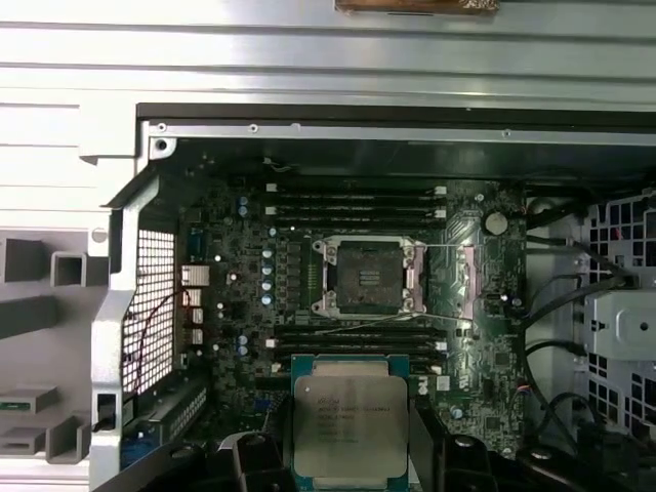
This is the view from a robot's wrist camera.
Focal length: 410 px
[request] 5cm of clearance, enough for the cpu socket near (372, 272)? Return JSON.
[reply] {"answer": false}
[request] What's the as-the-crow-flies distance from the motherboard near (331, 265) to the cpu socket near (372, 272), in cm? Round it. Return JSON.
[reply] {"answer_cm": 4}
[request] For this image, determine the depth of the cpu socket near (372, 272). [cm] Round it. Return JSON.
[reply] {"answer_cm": 37}
